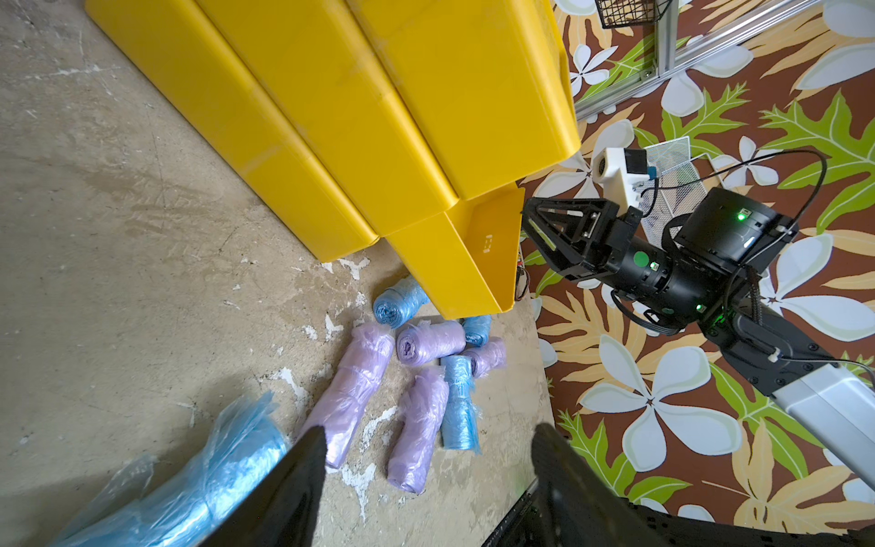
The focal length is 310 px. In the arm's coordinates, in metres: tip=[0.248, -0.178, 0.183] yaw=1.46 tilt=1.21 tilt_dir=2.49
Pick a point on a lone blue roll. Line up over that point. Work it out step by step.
Lone blue roll: at (190, 488)
Going straight down, the gripper lands at: (230, 439)
Offset right in the image ≈ -0.013 m
Offset up in the image ≈ -0.020 m
Image right, in the arm's axes = (cos(yaw), sin(yaw)) = (cos(1.46), sin(1.46)) = (0.111, 0.994)
Image up, in the arm's axes = (-sin(yaw), cos(yaw)) = (-0.994, 0.111)
Move = offset right × image right + offset up × image up = -0.013 × (0.111, 0.994) + (-0.020) × (-0.994, 0.111) = (0.018, -0.015) m
Goal = tip + move = (0.248, -0.178) + (0.018, -0.015) = (0.266, -0.193) m
Distance to move = √(0.018² + (-0.015)²) = 0.023 m
Lined up already (within 0.02 m)? 0.023 ≥ 0.02, so no
